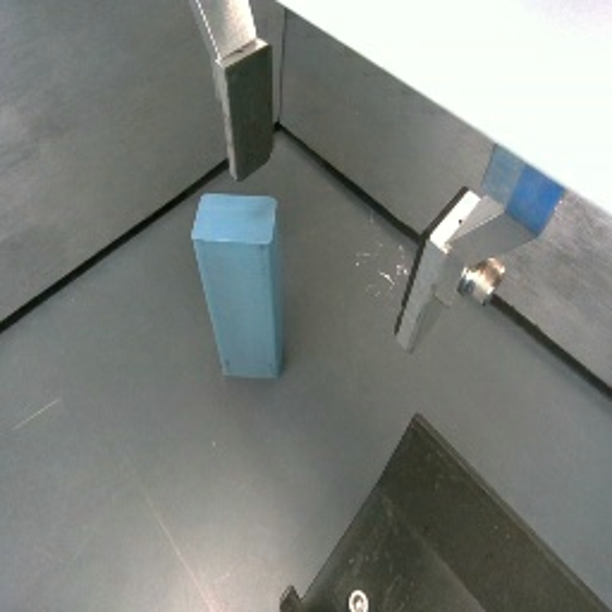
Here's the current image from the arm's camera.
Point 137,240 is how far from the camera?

Point 137,240 sits about 32.3 centimetres away.

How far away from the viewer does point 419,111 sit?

30.9 centimetres, roughly.

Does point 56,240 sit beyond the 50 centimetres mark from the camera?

Nope.

